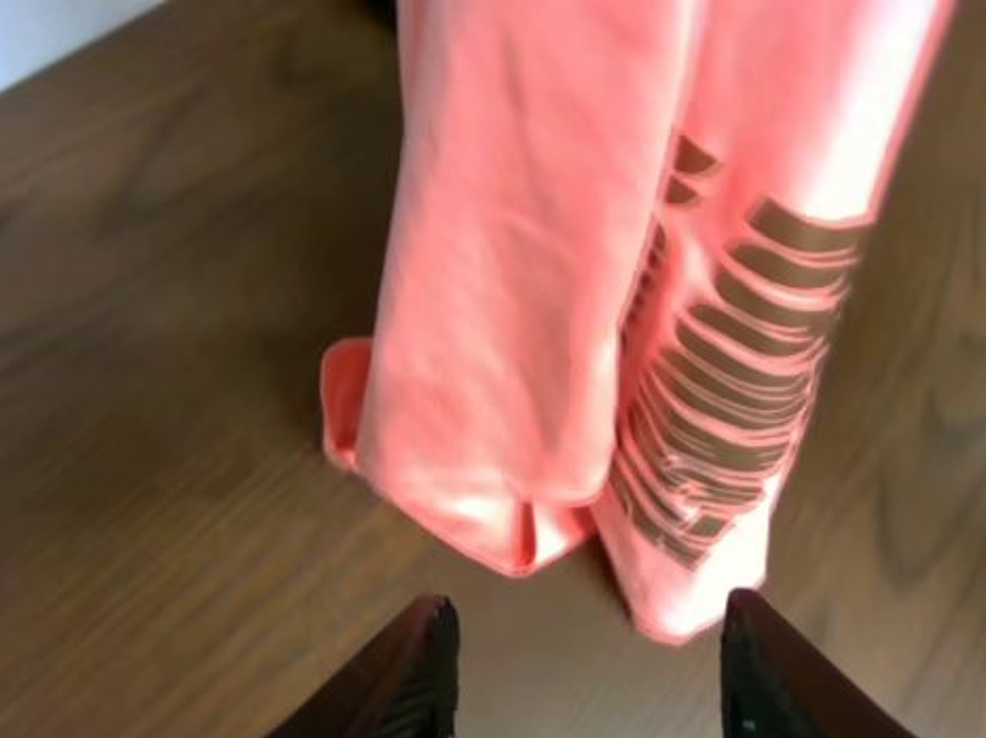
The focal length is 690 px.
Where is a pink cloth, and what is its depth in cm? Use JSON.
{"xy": [650, 138], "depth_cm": 15.5}
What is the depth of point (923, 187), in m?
0.506
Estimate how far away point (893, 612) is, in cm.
37.3
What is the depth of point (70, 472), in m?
0.317
